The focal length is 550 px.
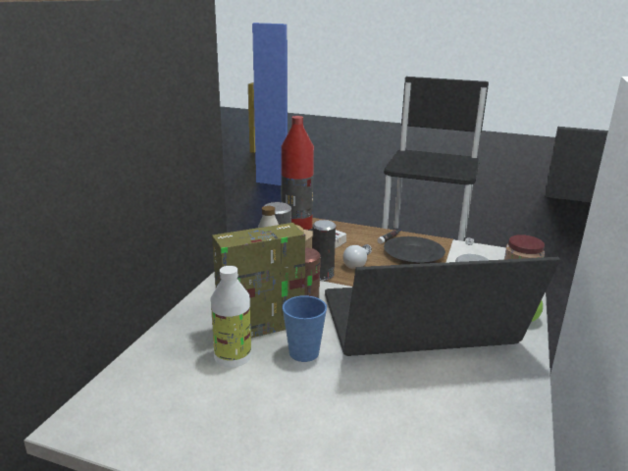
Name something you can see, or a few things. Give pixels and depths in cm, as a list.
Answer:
- can [325, 246]: 124.6 cm
- bottle [231, 320]: 94.7 cm
- box [264, 270]: 102.3 cm
- laptop [439, 304]: 96.0 cm

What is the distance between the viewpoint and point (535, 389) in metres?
0.95

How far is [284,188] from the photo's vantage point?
4.939 ft

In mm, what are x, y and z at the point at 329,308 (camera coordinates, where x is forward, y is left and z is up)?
(1169, -32, -155)

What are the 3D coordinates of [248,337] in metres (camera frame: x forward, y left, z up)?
(0.987, 0.116, -0.181)

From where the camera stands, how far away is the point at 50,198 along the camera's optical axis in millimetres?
1049

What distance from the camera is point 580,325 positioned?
1250 mm

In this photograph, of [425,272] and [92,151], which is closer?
[425,272]

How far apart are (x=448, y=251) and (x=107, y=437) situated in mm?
938

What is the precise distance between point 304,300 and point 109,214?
50.3cm

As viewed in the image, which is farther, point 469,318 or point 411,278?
point 469,318

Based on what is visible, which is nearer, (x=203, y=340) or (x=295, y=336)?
(x=295, y=336)

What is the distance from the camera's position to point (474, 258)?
1.33 meters

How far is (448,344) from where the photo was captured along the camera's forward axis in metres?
1.04

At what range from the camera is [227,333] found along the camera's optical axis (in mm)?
957

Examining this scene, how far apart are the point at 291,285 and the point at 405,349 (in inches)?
9.70

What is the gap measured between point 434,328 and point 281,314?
292mm

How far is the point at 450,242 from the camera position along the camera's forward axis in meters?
1.49
